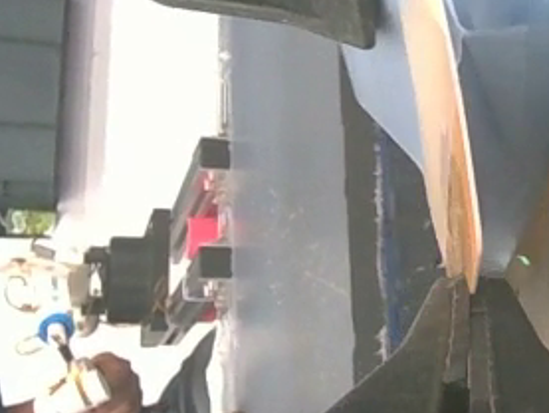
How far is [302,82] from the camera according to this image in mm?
591

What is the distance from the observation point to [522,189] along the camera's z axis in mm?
143

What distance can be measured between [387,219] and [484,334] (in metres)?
0.304

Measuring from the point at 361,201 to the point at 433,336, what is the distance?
334 millimetres

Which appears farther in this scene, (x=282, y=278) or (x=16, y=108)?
(x=16, y=108)

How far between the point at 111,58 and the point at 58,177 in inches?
13.83

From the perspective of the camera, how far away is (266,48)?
2.385 ft

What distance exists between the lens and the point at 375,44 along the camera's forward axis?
0.535 feet

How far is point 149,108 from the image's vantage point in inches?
94.82

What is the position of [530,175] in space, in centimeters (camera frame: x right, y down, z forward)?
(4.3, -0.5, 14.2)

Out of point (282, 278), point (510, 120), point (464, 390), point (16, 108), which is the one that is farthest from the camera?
point (16, 108)

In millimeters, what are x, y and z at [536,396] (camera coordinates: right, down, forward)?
(27, 20, 87)

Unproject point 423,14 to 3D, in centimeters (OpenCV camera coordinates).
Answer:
(2.5, -3.2, 14.3)

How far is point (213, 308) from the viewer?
996 millimetres

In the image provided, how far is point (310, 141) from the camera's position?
55.8 centimetres

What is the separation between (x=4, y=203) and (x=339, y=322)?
195.9 cm

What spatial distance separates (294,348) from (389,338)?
0.614ft

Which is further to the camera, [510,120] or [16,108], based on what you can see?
[16,108]

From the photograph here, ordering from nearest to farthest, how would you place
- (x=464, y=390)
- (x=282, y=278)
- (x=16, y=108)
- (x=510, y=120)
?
(x=464, y=390) → (x=510, y=120) → (x=282, y=278) → (x=16, y=108)

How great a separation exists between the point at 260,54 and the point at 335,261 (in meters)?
0.311

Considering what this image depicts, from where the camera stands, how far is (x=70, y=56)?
7.958 feet

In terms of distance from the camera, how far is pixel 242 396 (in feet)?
2.494
